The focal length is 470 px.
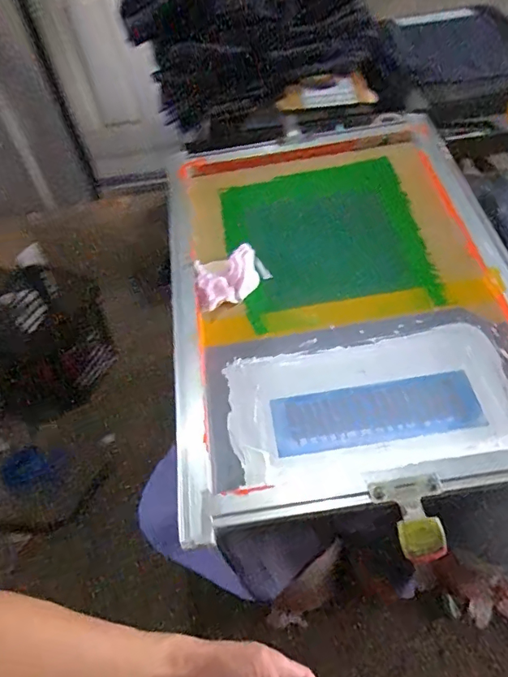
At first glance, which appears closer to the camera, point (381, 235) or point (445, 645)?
point (381, 235)

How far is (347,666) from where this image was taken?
1229 millimetres

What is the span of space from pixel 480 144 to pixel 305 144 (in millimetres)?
420

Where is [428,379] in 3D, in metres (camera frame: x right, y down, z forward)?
(0.249, 0.058, 0.674)

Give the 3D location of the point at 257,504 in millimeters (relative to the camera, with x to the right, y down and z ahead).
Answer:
(4, 199, 569)

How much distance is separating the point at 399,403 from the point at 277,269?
0.311 m

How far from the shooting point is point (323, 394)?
67.3 centimetres

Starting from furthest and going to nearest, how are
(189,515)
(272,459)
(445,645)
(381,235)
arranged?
1. (445,645)
2. (381,235)
3. (272,459)
4. (189,515)

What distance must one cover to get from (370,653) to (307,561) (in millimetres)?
696

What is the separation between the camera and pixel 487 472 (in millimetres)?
569

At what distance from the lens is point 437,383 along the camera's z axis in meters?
0.668

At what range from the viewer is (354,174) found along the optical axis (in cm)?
88.5

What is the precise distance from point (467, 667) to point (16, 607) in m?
1.253

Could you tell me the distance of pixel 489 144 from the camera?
109.0cm

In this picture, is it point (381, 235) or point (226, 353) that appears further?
point (381, 235)

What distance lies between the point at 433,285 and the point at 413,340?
0.118 m

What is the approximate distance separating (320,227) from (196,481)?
0.518 m

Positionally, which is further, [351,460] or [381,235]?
[381,235]

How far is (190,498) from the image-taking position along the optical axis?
22.76 inches

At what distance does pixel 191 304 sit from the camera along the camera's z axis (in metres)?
0.762

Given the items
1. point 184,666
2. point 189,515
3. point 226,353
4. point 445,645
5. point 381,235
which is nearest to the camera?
point 184,666

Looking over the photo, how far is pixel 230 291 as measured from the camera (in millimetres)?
775

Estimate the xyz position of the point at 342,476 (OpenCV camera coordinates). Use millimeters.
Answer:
(108, 170, 582)
